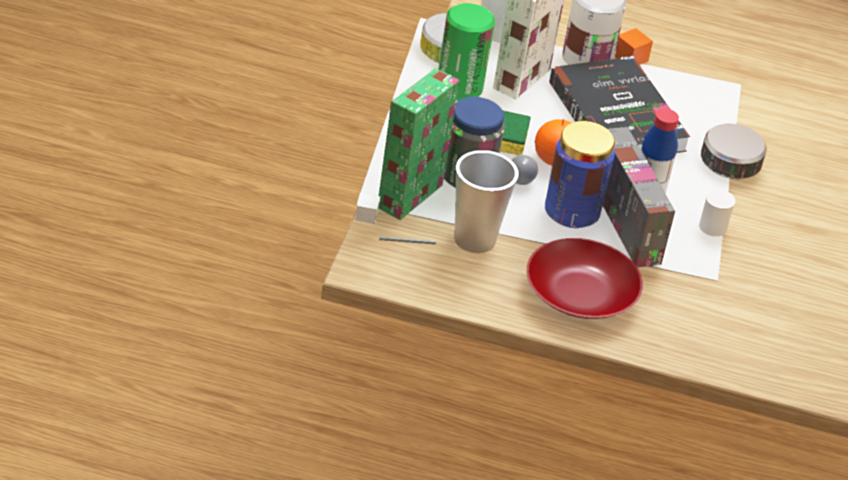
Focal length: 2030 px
The distance from the box at column 637, row 203 to the cup at column 482, row 199 is 20 cm.
The camera is separated from the surface at column 638, row 53 by 286 cm.
From the lens, the box at column 637, row 203 is about 252 cm away.
